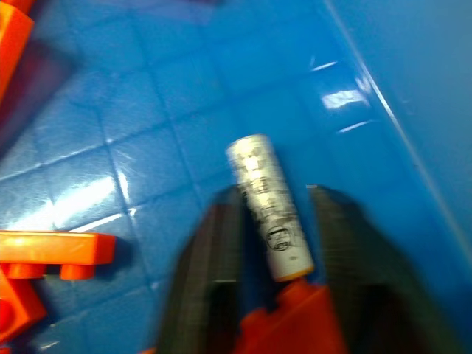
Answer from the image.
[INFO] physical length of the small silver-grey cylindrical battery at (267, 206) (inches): 2.0
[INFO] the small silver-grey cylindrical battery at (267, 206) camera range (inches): 3.8
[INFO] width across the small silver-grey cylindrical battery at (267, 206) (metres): 0.014
